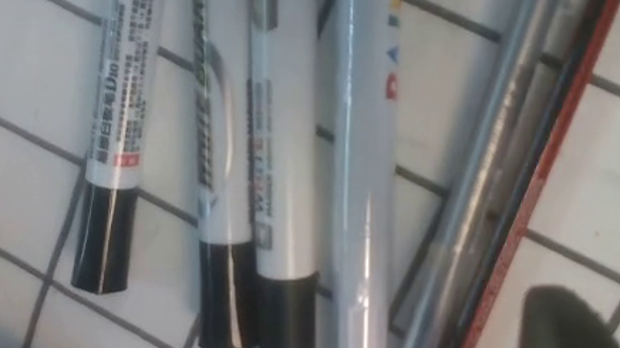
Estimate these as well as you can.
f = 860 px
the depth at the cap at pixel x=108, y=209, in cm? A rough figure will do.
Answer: Close to 23 cm.
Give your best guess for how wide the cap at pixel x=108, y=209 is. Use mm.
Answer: About 14 mm, judging by the image.
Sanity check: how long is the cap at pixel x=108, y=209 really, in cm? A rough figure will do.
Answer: 3 cm, roughly.
